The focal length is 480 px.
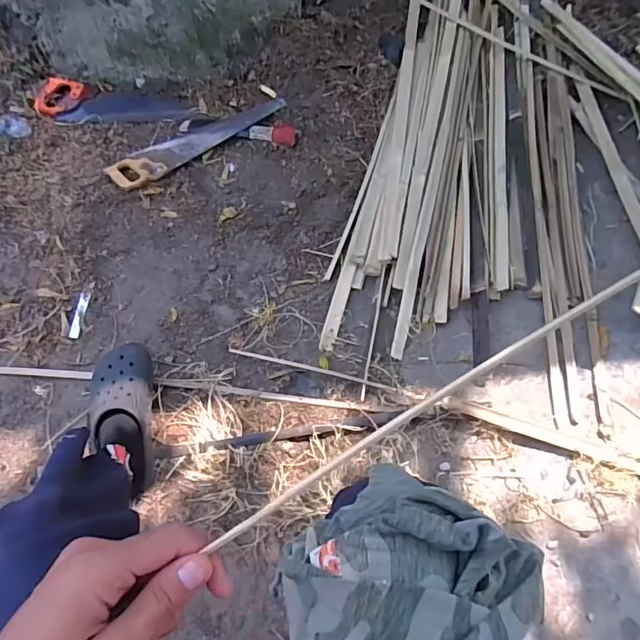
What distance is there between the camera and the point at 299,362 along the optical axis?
104.1 cm

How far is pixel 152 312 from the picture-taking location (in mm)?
1119

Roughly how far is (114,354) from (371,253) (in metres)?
0.602

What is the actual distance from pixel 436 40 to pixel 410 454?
1.182 meters

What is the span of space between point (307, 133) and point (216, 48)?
0.403 metres

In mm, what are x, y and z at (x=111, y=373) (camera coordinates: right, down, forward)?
(-403, 103, 935)

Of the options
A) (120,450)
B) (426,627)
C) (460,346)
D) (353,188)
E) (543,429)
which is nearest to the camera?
(426,627)

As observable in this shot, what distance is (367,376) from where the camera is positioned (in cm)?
100.9

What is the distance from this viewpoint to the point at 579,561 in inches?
32.41

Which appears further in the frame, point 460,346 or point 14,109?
point 14,109

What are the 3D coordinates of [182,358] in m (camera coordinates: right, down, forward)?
(-0.301, 0.083, 1.054)

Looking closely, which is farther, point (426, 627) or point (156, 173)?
point (156, 173)

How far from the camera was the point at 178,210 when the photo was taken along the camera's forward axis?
4.143 ft

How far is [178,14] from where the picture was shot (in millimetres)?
1350

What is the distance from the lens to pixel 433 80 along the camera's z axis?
1.340 meters

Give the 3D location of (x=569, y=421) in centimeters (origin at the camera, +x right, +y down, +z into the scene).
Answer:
(48.6, 19.9, 94.2)

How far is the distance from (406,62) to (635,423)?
1.112m

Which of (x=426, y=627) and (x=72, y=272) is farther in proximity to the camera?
(x=72, y=272)

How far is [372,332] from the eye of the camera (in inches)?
41.85

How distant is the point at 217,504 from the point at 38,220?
0.878m

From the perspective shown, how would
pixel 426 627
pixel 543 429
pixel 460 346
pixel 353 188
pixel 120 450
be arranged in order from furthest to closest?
pixel 353 188
pixel 460 346
pixel 543 429
pixel 120 450
pixel 426 627

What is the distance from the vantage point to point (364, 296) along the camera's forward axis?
1.119 metres

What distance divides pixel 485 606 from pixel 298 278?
2.831ft
